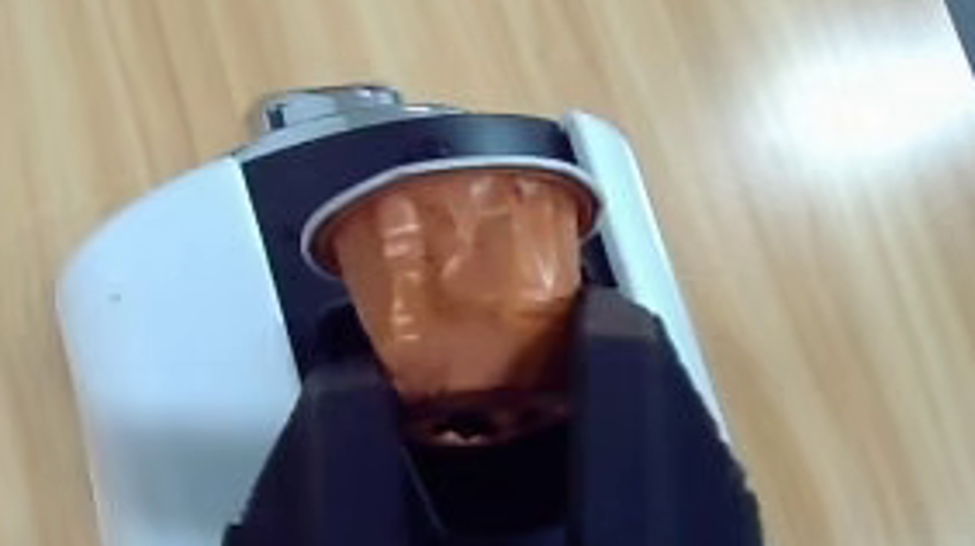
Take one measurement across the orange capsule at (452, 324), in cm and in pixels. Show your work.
Actual size ≈ 3.0 cm
Opposite edges: (452, 171), (452, 447)
Apparent size = 447 − 171 = 276 px
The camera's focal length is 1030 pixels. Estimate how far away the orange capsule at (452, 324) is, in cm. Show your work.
Depth = focal length × actual size / apparent size = 1030 × 3.0 / 276 = 11.2 cm
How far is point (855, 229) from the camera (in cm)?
43.8
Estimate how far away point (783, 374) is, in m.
0.41
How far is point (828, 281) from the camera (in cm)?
42.8
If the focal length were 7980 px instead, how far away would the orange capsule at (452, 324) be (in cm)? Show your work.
Depth = focal length × actual size / apparent size = 7980 × 3.0 / 276 = 86.7 cm
